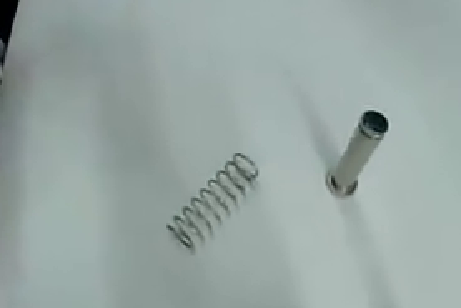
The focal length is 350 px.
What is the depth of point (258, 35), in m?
0.226
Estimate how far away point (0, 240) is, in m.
0.181
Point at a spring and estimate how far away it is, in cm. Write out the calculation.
Position in the image: (213, 200)
Opposite edges: (178, 241), (252, 162)
Apparent size = √((252 - 178)² + (241 - 162)²) = 108 px
Physical size ≈ 5.6 cm
Depth = focal length × physical size / apparent size = 350 × 5.6 / 108 = 18.1 cm
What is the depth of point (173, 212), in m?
0.178
